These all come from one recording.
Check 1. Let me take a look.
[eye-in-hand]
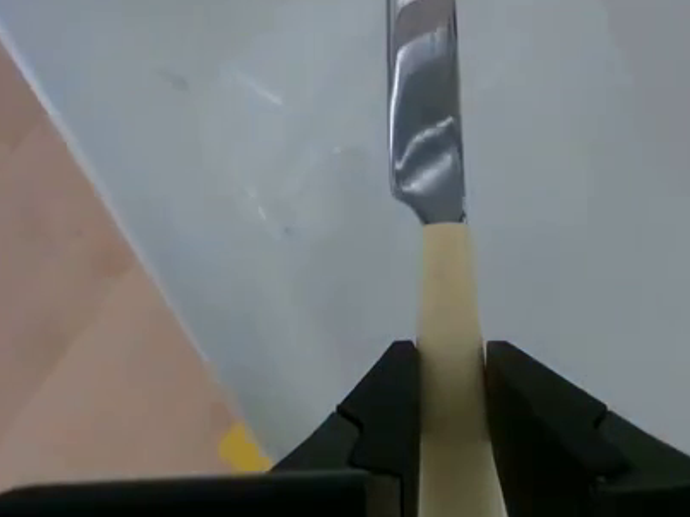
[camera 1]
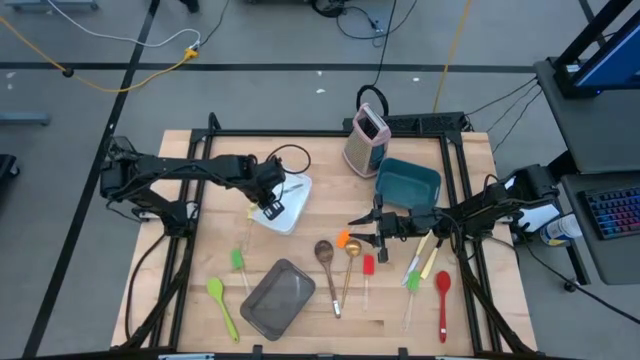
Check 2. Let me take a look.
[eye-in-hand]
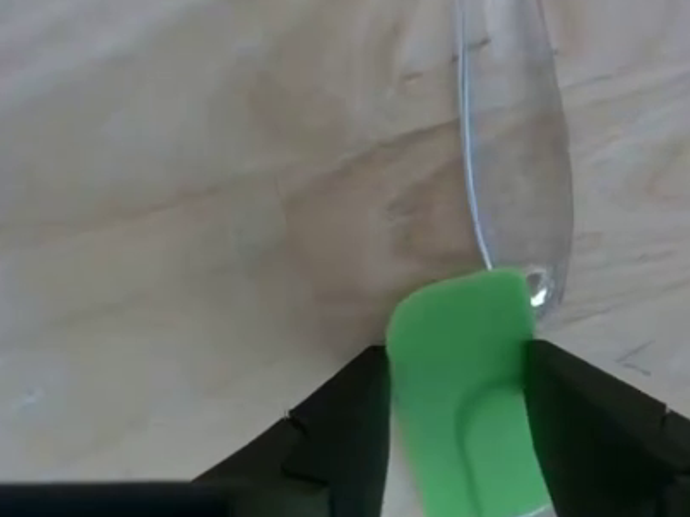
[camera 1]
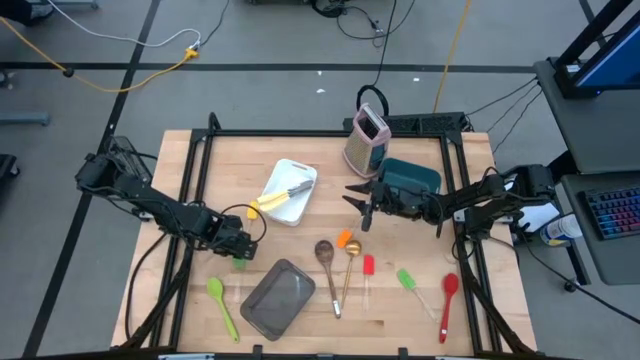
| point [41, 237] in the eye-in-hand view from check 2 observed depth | 93 millimeters |
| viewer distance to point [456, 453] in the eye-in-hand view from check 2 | 105 millimeters |
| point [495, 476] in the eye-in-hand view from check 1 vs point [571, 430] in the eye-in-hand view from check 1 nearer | point [571, 430] in the eye-in-hand view from check 1 |
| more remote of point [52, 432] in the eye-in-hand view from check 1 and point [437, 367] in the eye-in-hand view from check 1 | point [52, 432] in the eye-in-hand view from check 1 |
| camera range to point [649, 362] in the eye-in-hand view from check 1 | 178 millimeters |
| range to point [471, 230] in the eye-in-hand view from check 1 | 175 millimeters |
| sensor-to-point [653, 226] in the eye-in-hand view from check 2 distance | 106 millimeters |
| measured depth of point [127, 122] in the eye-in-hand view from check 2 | 88 millimeters |
